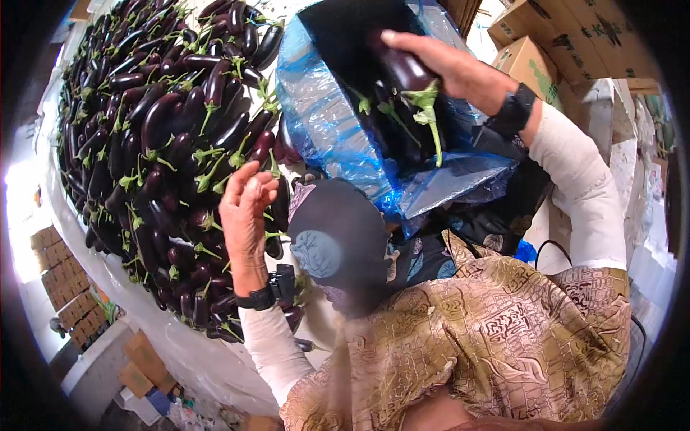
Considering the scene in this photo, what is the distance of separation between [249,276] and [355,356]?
0.608ft

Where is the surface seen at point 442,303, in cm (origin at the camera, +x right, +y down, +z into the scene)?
(13.1, 13.7, 26.0)

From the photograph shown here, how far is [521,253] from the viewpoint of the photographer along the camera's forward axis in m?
0.59

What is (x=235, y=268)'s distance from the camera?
281mm

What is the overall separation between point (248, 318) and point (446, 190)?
1.128 ft

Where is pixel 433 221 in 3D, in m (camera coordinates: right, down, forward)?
(0.181, 0.037, 0.436)

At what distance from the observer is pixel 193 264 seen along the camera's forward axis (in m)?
0.68

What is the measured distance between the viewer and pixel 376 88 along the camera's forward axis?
39.3 cm

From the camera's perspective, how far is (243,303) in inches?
11.23

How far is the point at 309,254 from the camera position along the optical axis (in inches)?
8.08

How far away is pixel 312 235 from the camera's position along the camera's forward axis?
0.667 feet

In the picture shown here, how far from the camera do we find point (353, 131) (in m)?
0.32

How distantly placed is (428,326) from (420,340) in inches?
0.84

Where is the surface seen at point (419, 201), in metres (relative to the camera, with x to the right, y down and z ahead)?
(0.095, -0.002, 0.279)

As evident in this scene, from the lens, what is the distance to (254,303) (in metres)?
0.29

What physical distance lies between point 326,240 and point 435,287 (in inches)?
7.87
